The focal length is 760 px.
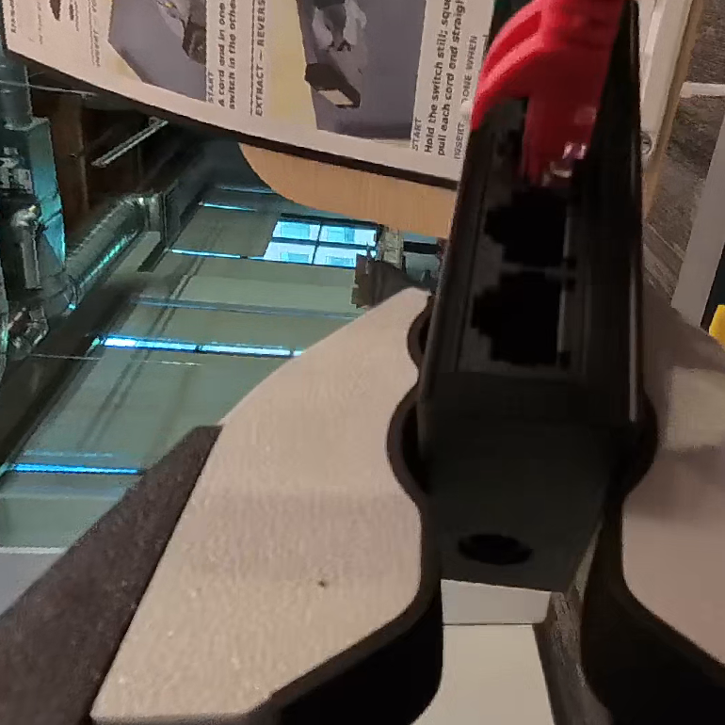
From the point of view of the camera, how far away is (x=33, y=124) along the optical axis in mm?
4447

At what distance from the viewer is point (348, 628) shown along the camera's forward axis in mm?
72

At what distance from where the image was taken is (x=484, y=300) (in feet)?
0.292

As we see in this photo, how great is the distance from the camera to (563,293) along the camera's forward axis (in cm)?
8.7
